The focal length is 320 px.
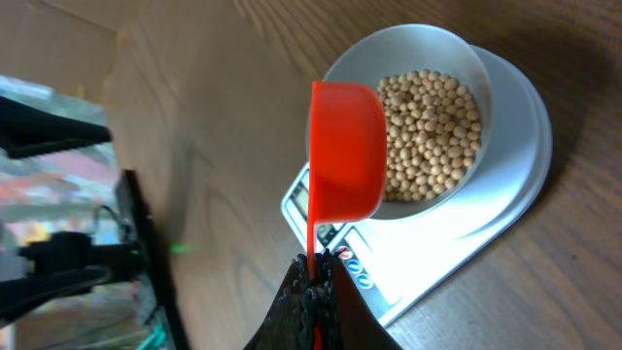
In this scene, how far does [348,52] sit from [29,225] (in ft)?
4.19

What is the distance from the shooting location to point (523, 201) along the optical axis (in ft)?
0.62

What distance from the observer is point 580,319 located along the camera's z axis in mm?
185

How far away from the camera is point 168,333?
0.45m

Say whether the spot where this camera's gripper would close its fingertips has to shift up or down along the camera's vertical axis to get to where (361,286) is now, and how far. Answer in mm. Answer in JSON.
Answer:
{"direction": "down", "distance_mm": 58}

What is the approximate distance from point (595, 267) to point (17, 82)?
3.513ft

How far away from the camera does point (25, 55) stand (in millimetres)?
723

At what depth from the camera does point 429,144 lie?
204 mm

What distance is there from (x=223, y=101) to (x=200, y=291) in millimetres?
271

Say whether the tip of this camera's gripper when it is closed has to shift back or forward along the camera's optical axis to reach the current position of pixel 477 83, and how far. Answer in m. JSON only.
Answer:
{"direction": "forward", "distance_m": 0.078}

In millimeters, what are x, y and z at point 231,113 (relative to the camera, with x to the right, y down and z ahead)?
(-106, -83, 439)

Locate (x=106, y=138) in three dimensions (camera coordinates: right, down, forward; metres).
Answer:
(-0.146, -0.025, 0.226)

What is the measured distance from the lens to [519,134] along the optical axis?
18.2 cm

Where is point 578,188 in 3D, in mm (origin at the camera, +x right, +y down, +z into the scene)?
(166, 9, 192)

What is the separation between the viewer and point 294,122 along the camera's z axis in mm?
357

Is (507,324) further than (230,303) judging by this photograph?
No

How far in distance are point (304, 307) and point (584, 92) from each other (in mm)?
228

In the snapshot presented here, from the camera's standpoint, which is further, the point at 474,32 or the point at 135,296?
the point at 135,296

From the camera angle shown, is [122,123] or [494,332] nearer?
[494,332]

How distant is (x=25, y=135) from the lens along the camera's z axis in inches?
8.20

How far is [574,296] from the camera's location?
0.615 ft

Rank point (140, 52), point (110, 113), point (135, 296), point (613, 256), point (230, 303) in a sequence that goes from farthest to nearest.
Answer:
1. point (110, 113)
2. point (140, 52)
3. point (135, 296)
4. point (230, 303)
5. point (613, 256)

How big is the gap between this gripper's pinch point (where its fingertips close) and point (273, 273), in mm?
271

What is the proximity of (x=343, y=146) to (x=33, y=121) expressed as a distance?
208 millimetres

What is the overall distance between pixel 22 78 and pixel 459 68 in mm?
974

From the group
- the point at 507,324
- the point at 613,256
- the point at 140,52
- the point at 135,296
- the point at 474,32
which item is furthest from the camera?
the point at 140,52

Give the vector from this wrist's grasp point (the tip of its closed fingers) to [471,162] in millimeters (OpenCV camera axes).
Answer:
(100, -41, 96)
